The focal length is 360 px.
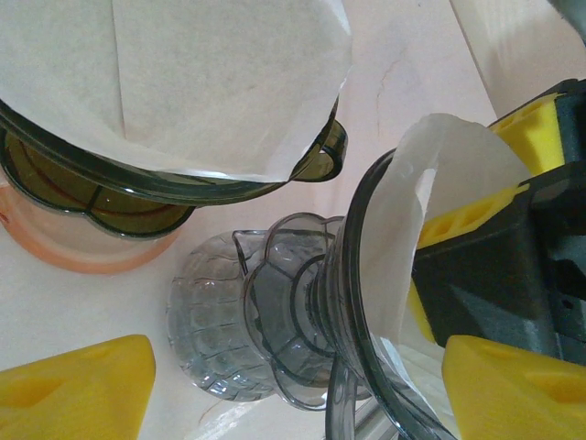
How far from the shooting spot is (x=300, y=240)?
17.9cm

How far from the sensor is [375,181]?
112 mm

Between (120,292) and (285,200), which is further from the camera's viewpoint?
(285,200)

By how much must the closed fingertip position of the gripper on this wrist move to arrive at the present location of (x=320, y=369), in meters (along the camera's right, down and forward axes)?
(0.011, 0.034, 0.071)

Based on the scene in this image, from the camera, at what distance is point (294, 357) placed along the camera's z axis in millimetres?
161

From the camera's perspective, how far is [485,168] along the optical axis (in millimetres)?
115

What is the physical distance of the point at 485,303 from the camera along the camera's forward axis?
99mm

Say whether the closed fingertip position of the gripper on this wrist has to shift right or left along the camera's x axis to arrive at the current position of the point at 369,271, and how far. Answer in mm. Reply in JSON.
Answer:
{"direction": "right", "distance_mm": 19}

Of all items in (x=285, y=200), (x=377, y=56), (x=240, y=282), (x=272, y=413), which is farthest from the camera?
(x=377, y=56)

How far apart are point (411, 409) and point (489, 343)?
0.029 meters

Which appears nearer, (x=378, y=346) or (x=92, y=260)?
(x=378, y=346)

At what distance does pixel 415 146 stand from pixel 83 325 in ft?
0.653

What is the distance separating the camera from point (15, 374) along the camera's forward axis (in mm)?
70

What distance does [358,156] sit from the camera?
37.0 cm

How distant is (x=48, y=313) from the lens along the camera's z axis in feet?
0.636

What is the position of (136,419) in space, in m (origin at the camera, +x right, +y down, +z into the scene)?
(-0.038, 0.048, 0.086)

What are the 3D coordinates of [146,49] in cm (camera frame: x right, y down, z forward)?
(-5.1, -5.9, 12.3)

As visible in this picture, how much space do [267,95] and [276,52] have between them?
16 mm

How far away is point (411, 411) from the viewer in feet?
0.318

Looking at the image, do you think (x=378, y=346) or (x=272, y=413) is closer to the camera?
(x=378, y=346)

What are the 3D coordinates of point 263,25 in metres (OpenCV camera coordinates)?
(-0.011, -0.068, 0.125)

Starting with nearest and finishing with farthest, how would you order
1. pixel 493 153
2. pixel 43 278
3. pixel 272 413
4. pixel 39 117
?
pixel 39 117 < pixel 493 153 < pixel 43 278 < pixel 272 413

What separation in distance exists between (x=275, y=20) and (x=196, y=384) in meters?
0.198

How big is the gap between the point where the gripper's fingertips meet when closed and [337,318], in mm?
22

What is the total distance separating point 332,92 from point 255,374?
0.143 meters

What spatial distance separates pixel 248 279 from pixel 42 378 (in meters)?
0.098

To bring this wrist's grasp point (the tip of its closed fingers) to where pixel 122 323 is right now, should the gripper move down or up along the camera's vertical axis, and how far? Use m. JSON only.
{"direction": "down", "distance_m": 0.027}
